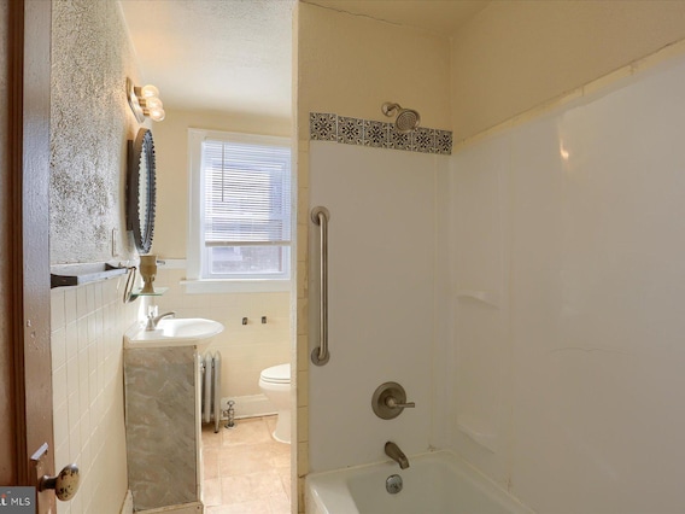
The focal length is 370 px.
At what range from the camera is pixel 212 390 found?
9.54ft

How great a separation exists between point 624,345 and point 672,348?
0.38ft

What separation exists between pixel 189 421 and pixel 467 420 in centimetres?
140

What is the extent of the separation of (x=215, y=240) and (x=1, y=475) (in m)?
2.68

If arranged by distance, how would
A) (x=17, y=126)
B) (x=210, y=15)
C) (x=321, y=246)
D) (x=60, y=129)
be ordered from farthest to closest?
(x=210, y=15) > (x=321, y=246) > (x=60, y=129) > (x=17, y=126)

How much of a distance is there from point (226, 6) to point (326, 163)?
0.92 meters

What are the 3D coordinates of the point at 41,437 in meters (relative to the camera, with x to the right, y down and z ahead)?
(-0.51, 0.31, 0.62)

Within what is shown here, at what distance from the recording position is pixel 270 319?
10.3 ft

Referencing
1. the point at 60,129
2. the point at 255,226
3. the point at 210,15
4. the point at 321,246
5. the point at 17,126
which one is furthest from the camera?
the point at 255,226

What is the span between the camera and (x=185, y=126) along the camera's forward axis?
117 inches

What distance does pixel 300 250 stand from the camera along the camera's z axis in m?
1.47

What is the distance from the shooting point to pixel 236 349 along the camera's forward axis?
3.07 m

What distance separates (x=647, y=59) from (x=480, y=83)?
2.08 ft

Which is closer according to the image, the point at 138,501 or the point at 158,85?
the point at 138,501

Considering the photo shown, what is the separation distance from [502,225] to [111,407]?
1810mm

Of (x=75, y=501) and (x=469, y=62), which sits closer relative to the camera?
(x=75, y=501)

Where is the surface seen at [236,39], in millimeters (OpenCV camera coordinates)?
(-562, -1157, 1938)

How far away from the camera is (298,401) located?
1468 millimetres

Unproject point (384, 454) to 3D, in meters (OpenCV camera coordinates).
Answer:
(0.18, 0.85, 1.59)

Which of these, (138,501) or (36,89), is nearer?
(36,89)

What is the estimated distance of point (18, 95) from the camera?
557mm

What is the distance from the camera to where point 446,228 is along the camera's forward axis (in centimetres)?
170

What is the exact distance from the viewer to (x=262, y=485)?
2.18 metres
